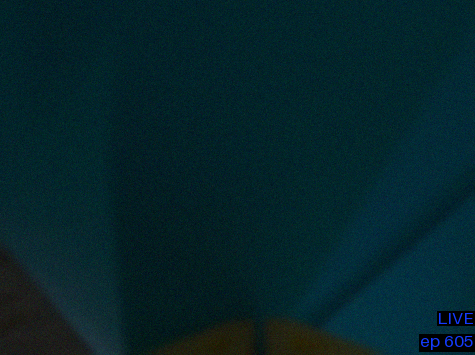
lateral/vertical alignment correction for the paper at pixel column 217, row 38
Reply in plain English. It needs 0.7 cm to the left and 5.3 cm up.
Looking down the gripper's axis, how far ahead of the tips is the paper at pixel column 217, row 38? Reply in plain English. Still 1.2 cm.
